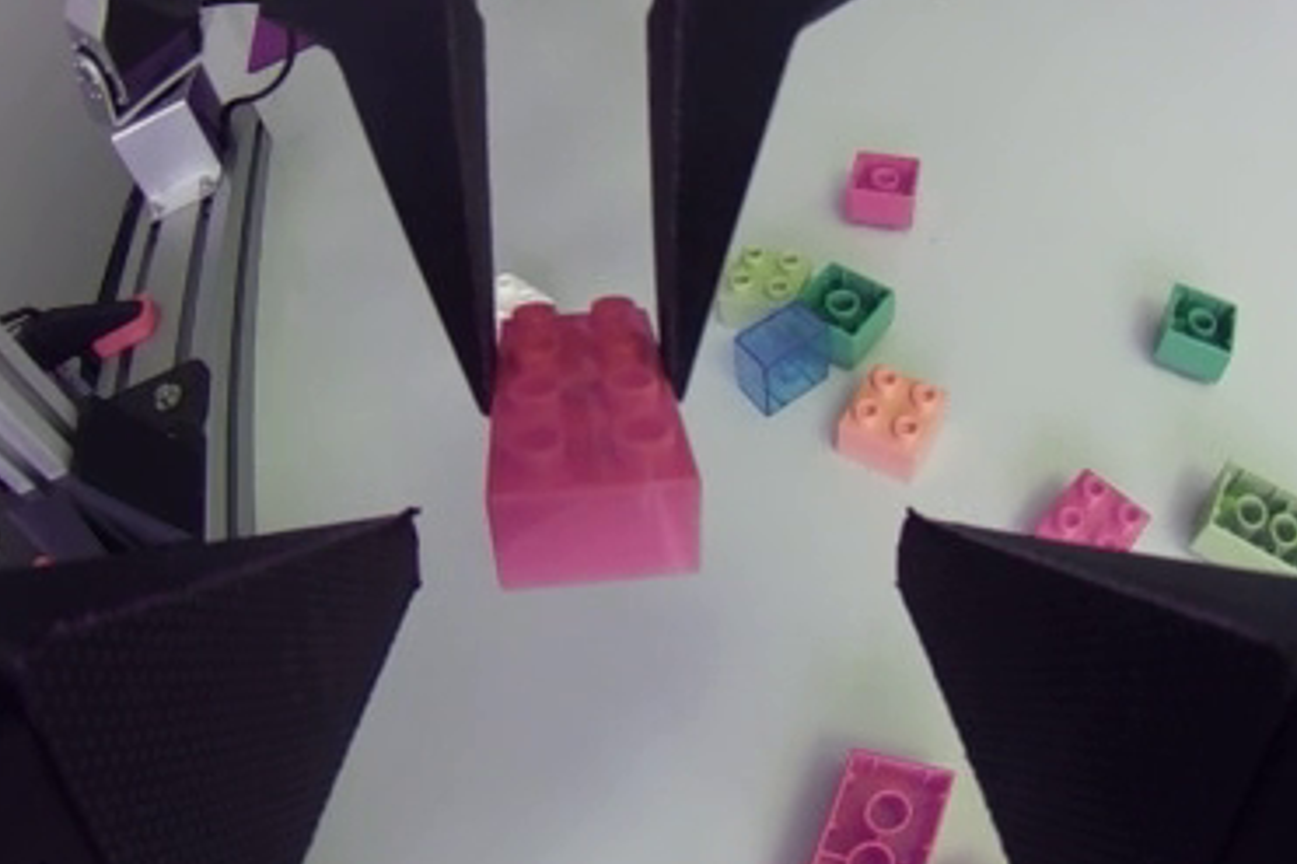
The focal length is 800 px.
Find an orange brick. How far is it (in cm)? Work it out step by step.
Position in the image: (896, 411)
Edge pixels: (871, 467), (909, 380)
Span in pixels = sqrt((909 - 871)^2 + (467 - 380)^2) = 95 px
Actual span: about 3.4 cm
Distance = focal length * actual span / span in pixels = 800 * 3.4 / 95 = 28.6 cm
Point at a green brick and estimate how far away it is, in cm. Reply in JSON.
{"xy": [1263, 529], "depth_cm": 21.7}
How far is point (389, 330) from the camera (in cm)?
37.1
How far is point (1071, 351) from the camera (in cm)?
30.2
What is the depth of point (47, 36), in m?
1.28
